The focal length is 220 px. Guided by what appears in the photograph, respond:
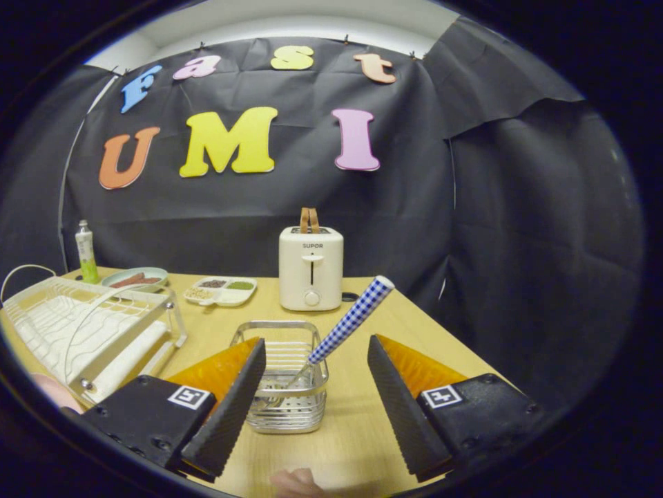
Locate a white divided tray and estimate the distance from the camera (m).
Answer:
(220, 290), 0.488 m

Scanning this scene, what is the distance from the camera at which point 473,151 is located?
0.643 meters

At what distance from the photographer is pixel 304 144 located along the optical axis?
2.320 ft

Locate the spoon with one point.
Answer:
(347,326)

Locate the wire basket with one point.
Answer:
(286,377)

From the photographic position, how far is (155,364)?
0.611 ft

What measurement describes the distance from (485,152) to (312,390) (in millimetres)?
900

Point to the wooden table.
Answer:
[353,443]

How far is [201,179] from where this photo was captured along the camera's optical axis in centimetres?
64.8

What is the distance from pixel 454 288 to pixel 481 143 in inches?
26.49

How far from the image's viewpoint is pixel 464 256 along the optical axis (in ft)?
2.488

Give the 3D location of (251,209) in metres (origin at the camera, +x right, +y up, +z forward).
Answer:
(-0.268, 0.155, 0.703)

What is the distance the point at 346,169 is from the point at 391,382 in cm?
77.3

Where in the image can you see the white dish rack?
(84,328)

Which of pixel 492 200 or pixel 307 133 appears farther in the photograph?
pixel 307 133

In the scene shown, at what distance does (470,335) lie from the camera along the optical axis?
660mm

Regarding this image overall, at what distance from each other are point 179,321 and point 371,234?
67.9cm

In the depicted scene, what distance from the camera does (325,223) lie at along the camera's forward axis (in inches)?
30.05

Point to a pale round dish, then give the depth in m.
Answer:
(136, 278), 0.452 m

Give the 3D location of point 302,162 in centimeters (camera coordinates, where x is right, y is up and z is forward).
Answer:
(-9.6, 34.6, 71.6)

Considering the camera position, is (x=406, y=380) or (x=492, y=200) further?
(x=492, y=200)

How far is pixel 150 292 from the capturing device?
1.309ft
